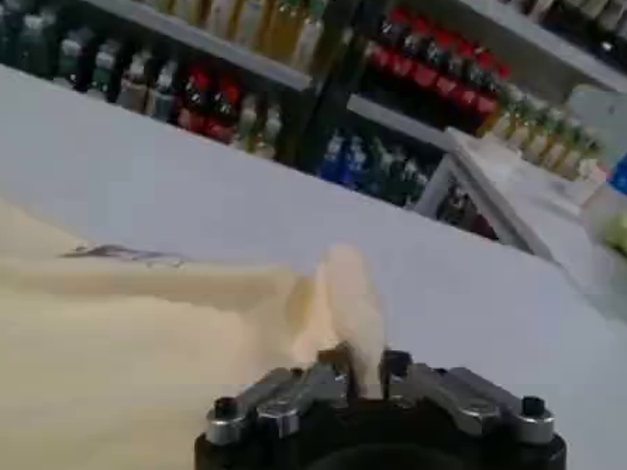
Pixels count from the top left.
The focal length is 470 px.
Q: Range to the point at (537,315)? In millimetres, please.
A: 496
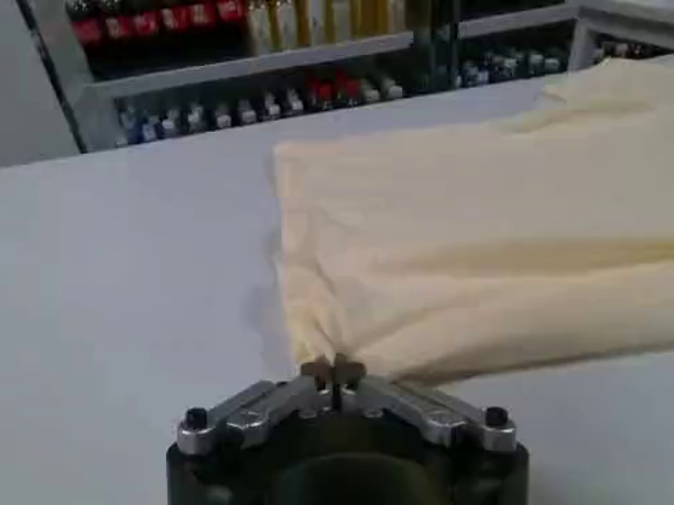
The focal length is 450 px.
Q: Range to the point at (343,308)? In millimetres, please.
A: 271
